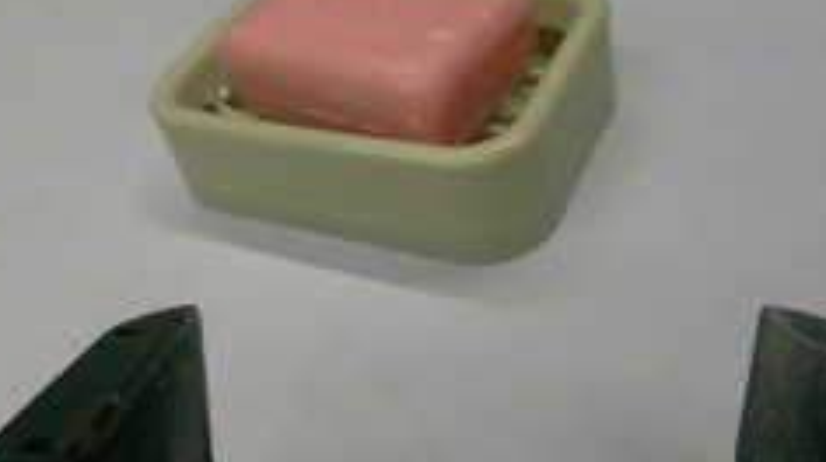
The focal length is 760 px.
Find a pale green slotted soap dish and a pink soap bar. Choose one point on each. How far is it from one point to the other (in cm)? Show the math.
Pale green slotted soap dish: pixel (460, 204), depth ≈ 18.4 cm
Pink soap bar: pixel (379, 47), depth ≈ 19.0 cm
Offset in the image plane ≈ 4.5 cm
Depth offset = 19.0 − 18.4 = 0.6 cm
Distance = √(offset in the image plane² + depth offset²) = √(4.5² + 0.6²) = 4.5 cm
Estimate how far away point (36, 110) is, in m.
0.30
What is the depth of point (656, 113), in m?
0.22
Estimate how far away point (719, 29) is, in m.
0.24
